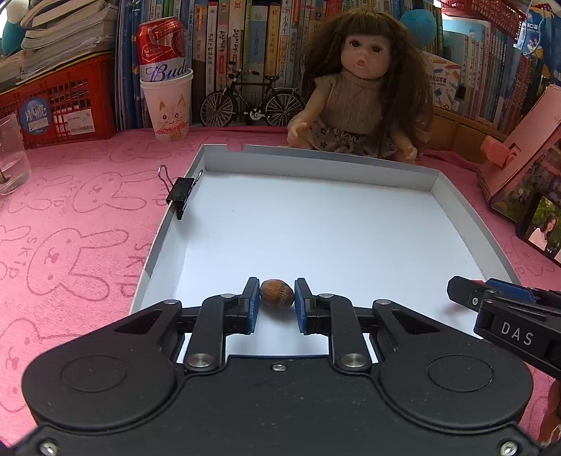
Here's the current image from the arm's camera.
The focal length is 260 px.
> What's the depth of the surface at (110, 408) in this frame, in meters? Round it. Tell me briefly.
The surface at (110, 408) sits 0.04 meters from the camera.
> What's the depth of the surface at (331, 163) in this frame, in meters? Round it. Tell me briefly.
The surface at (331, 163) sits 0.29 meters from the camera.
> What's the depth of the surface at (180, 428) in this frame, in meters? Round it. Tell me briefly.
The surface at (180, 428) sits 0.04 meters from the camera.
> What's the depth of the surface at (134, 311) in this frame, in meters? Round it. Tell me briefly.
The surface at (134, 311) sits 0.12 meters from the camera.
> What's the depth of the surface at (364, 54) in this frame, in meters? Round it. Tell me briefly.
The surface at (364, 54) sits 0.27 meters from the camera.
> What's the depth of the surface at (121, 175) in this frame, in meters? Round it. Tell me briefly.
The surface at (121, 175) sits 0.28 meters from the camera.
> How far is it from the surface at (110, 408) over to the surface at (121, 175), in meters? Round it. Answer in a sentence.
The segment joining the surface at (110, 408) and the surface at (121, 175) has a length of 0.30 meters.
